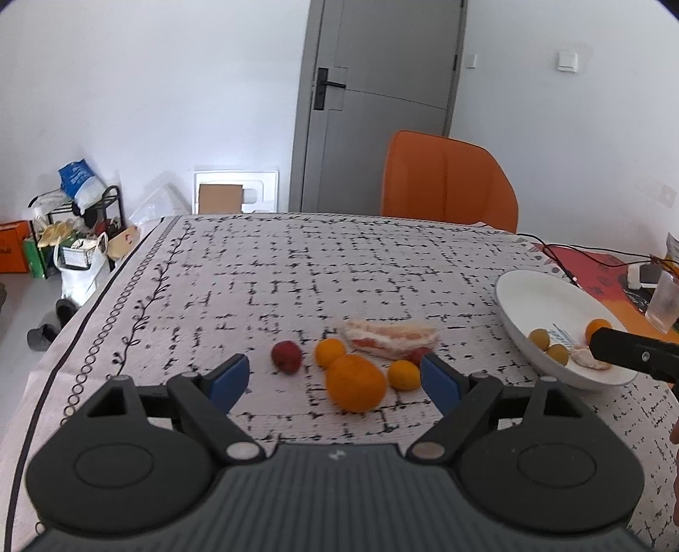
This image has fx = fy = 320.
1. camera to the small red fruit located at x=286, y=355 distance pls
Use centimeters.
The camera is 22.3 cm from the small red fruit located at x=286, y=355.
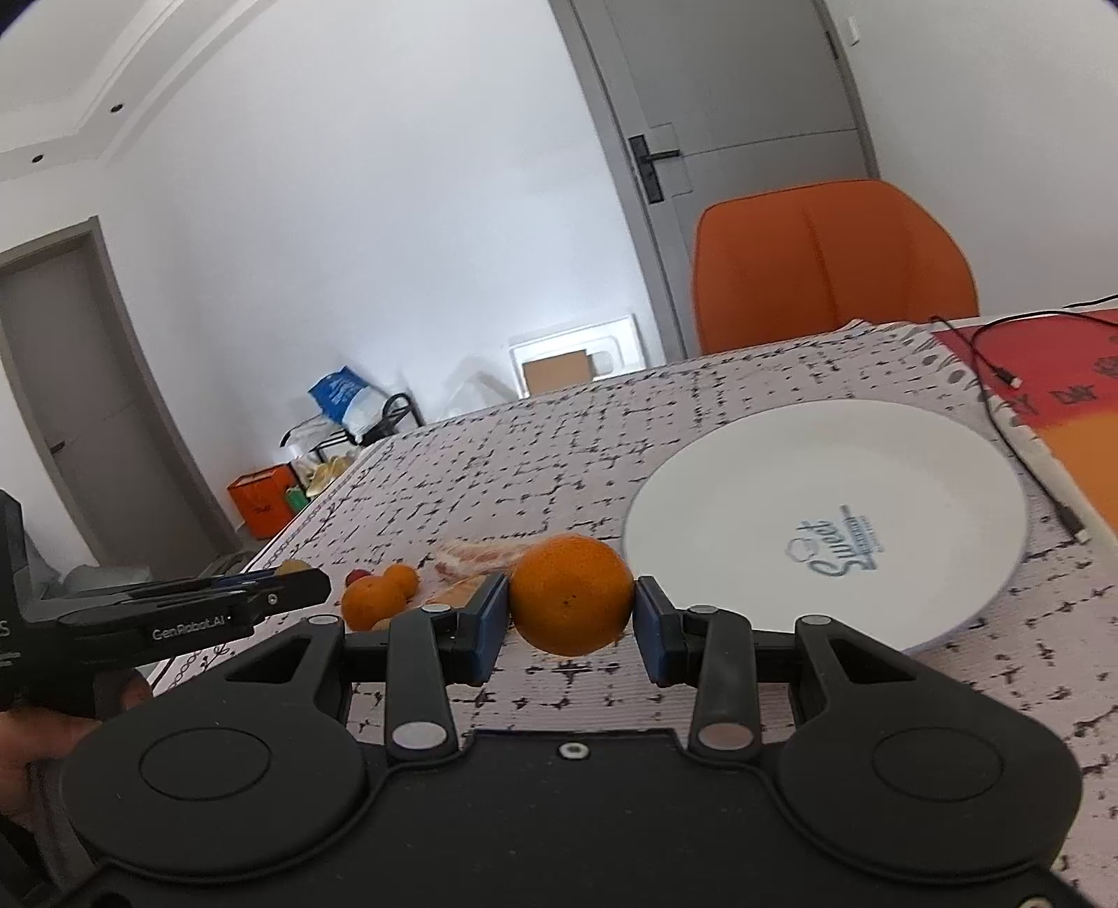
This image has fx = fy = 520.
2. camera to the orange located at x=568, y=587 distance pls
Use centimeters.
The camera is 11.9 cm from the orange located at x=568, y=587.
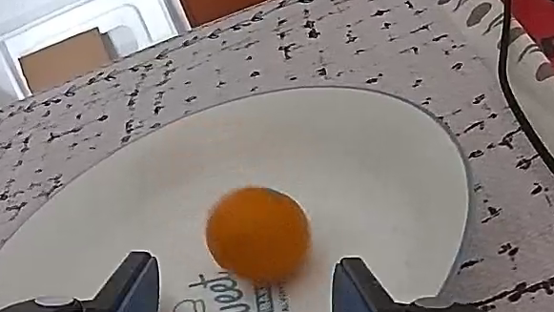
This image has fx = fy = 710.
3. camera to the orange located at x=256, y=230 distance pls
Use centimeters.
The camera is 25.2 cm from the orange located at x=256, y=230.
